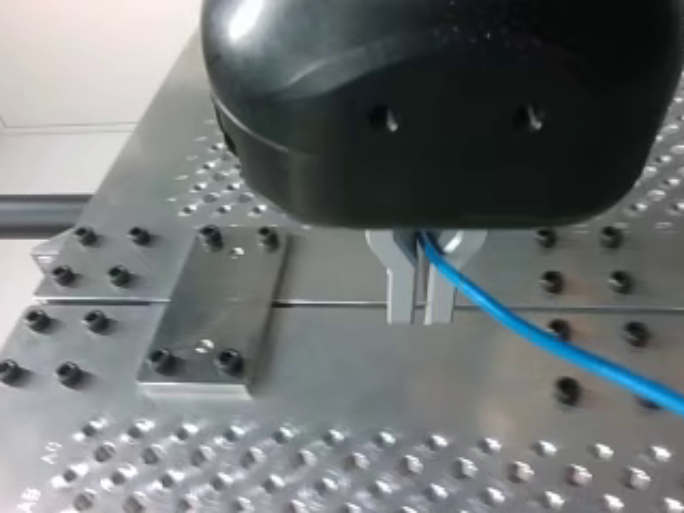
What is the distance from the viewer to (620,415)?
0.243 meters

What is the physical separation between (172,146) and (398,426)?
0.251m

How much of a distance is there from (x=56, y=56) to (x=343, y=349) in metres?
1.570

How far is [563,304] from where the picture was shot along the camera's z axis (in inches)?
11.28

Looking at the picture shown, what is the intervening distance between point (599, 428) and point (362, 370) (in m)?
0.096

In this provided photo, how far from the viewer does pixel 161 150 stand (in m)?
0.416

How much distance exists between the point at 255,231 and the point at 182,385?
97 mm

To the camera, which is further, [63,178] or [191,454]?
[63,178]

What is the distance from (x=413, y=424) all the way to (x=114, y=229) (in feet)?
0.675

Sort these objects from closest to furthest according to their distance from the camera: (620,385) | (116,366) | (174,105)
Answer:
(620,385)
(116,366)
(174,105)

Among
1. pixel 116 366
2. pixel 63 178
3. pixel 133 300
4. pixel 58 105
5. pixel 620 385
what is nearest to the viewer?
pixel 620 385

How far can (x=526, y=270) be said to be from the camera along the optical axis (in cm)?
30.4

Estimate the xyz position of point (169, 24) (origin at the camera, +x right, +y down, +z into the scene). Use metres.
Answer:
(-0.386, -0.522, 1.506)

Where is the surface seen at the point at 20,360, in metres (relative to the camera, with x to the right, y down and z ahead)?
(-0.146, 0.047, 0.302)

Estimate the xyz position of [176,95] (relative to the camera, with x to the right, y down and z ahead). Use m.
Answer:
(-0.116, -0.113, 0.466)

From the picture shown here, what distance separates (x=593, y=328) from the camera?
0.900ft

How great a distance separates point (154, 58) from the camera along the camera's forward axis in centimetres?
157.4

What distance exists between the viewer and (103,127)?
68.17 inches

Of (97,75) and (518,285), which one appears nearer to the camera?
(518,285)

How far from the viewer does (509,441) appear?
24.1 centimetres

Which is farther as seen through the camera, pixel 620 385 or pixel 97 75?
pixel 97 75

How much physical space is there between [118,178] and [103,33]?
51.14 inches

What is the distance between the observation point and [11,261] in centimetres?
142.7
